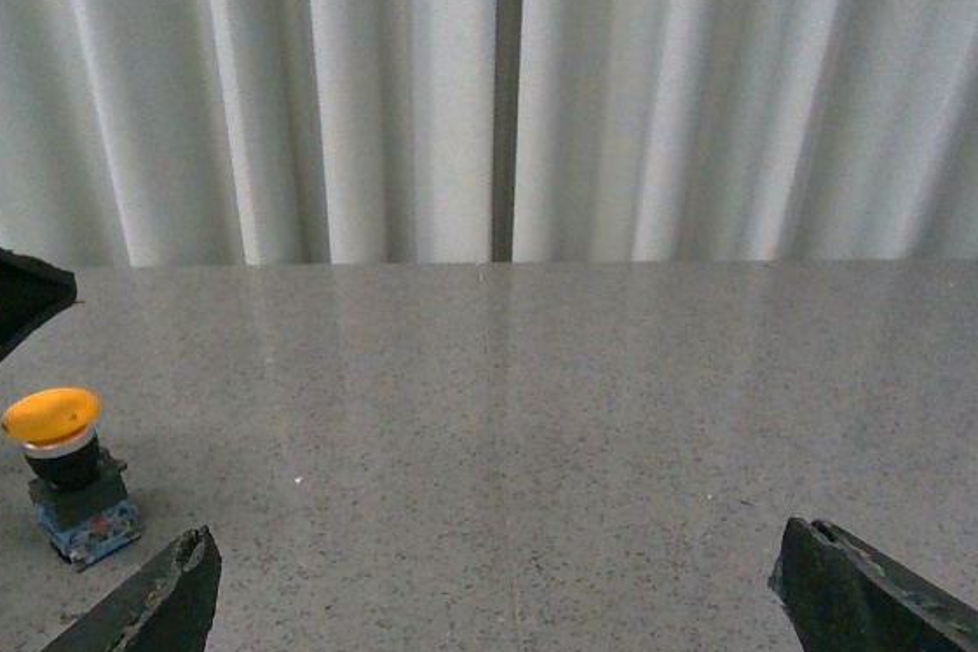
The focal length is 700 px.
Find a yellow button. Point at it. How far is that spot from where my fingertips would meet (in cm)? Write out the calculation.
Where the fingertips would meet: pixel (475, 545), depth: about 10.0 cm
Yellow button: pixel (54, 415), depth: about 28.7 cm
Ahead = object depth - fingertip depth = 28.7 - 10.0 = 18.7 cm
Right of the fingertips: about -16.0 cm
Down from the fingertips: about -1.2 cm
Total distance = sqrt(ahead^2 + right^2 + down^2) = sqrt(18.7^2 + (-16.0)^2 + (-1.2)^2) = 24.6 cm
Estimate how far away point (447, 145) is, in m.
0.625
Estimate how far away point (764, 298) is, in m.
0.573
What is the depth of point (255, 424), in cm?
41.6
